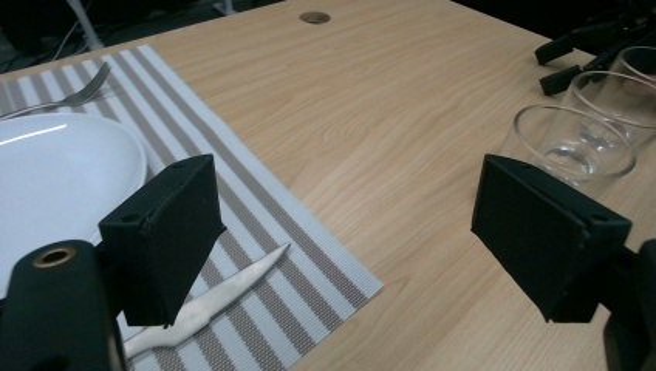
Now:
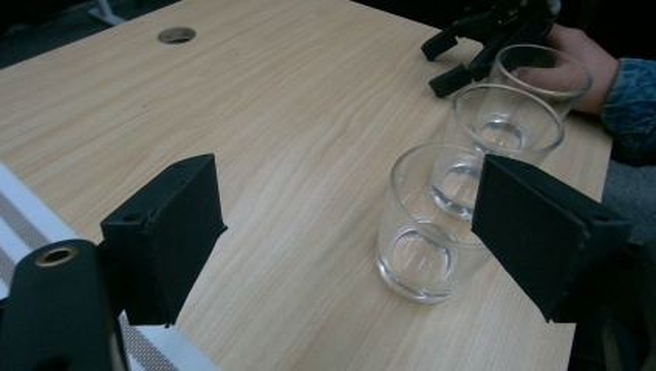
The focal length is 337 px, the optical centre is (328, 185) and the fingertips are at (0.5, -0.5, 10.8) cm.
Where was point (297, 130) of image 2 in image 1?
[415, 100]
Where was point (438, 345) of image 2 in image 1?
[513, 289]
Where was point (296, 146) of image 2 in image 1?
[412, 112]
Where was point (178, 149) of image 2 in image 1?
[316, 98]
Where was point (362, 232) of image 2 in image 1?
[466, 183]
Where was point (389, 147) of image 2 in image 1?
[495, 126]
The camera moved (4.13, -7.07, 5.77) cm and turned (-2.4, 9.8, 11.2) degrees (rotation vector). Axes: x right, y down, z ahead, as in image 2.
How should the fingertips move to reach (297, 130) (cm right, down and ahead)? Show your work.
Same point in image 1: (415, 100)
Lens distortion: small
With the camera's turn undone = (415, 100) rotated by (2.4, -9.8, -11.2) degrees = (337, 78)
Parallax in y = 78 - 130 = -52 px
Pixels from centre = 78 - 185 = -107 px
Depth = (focal length · move down - pixels from centre · move ahead) / parallax = (337 · (-7.07) - (-107) · 5.77) / (-52) = (-2382.59 - (-617.39)) / (-52) = -1765.2 / (-52) = 33.9 cm
Right of the camera = (x - centre x) · depth / focal length = (297 - 328) · 33.9 / 337 = -3.1 cm
Down from the camera = (y - centre y) · depth / focal length = (130 - 185) · 33.9 / 337 = -5.5 cm
Offset = (right, down, depth) - fingertips = (-3.1, -5.5, 33.9) - (0.5, -0.5, 10.8) = (-3.6, -5.0, 23.1) cm
Between the fingers? no
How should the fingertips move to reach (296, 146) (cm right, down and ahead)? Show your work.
Same point in image 1: (412, 112)
Lens distortion: small
With the camera's turn undone = (412, 112) rotated by (2.4, -9.8, -11.2) degrees = (337, 90)
Parallax in y = 90 - 146 = -56 px
Pixels from centre = 90 - 185 = -95 px
Depth = (focal length · move down - pixels from centre · move ahead) / parallax = (337 · (-7.07) - (-95) · 5.77) / (-56) = (-2382.59 - (-548.15)) / (-56) = -1834.44 / (-56) = 32.8 cm
Right of the camera = (x - centre x) · depth / focal length = (296 - 328) · 32.8 / 337 = -3.1 cm
Down from the camera = (y - centre y) · depth / focal length = (146 - 185) · 32.8 / 337 = -3.8 cm
Offset = (right, down, depth) - fingertips = (-3.1, -3.8, 32.8) - (0.5, -0.5, 10.8) = (-3.6, -3.3, 22.0) cm
Between the fingers? no
